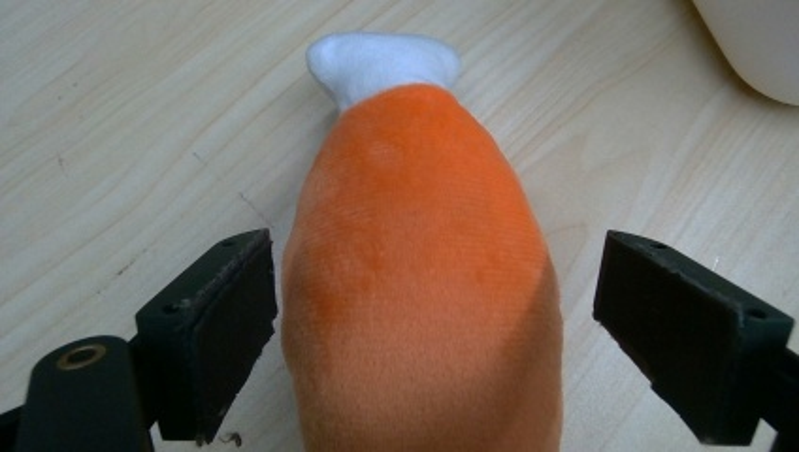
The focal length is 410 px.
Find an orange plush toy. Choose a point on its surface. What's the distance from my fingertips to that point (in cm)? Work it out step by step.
Where the fingertips would meet: at (434, 253), depth ~ 11.4 cm
Orange plush toy: at (421, 262), depth ~ 9.3 cm
Forward = object depth - fingertip depth = 9.3 - 11.4 = -2.1 cm
Right of the fingertips ~ -0.5 cm
Down from the fingertips ~ 0.1 cm
Distance = sqrt(forward**2 + right**2 + down**2) = sqrt((-2.1)**2 + (-0.5)**2 + 0.1**2) = 2.2 cm
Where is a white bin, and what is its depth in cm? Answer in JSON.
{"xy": [752, 48], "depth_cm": 14.8}
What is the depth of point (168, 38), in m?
0.172
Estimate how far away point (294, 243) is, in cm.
9.6
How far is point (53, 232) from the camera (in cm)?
14.8
